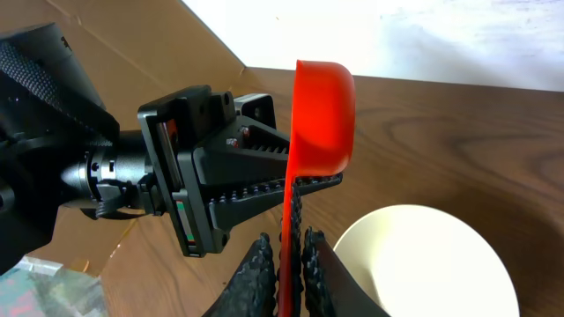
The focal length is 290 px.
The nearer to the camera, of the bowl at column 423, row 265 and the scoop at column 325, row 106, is the scoop.
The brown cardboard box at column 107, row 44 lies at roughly 29 inches from the camera.
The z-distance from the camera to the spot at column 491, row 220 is 13 inches.
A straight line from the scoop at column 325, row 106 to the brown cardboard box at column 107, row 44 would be 32 inches long.
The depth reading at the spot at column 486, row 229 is 13 inches.
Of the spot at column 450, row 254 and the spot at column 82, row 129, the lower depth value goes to the spot at column 82, row 129.
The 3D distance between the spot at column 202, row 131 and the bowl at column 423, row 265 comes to 12 inches.
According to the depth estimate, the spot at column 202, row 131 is 6 inches from the camera.
